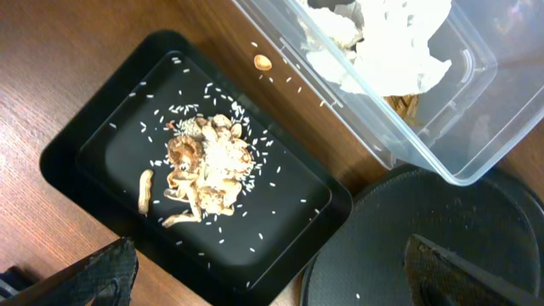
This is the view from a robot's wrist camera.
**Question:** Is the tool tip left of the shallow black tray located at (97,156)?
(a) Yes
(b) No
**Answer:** (b) No

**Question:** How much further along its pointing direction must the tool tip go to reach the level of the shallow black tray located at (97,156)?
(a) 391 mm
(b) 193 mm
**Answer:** (b) 193 mm

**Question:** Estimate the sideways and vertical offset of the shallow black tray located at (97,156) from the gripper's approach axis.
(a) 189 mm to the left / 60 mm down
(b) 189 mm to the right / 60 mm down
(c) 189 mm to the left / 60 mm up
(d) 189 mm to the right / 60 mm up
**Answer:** (a) 189 mm to the left / 60 mm down

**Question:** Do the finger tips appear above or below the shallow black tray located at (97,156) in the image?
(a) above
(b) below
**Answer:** (b) below

